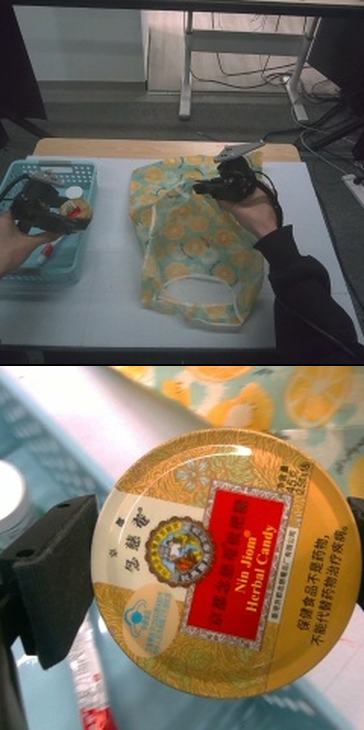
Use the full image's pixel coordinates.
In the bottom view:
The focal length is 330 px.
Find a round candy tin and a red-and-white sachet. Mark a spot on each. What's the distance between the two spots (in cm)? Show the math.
Round candy tin: at (225, 562), depth ≈ 7.8 cm
Red-and-white sachet: at (91, 691), depth ≈ 18.0 cm
Difference across the image ≈ 9.9 cm
Depth difference = 18.0 - 7.8 = 10.2 cm
Distance = sqrt(difference across the image^2 + depth difference^2) = sqrt(9.9^2 + 10.2^2) = 14.2 cm
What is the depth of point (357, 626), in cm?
23.2
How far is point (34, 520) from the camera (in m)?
0.205
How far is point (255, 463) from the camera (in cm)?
7.9
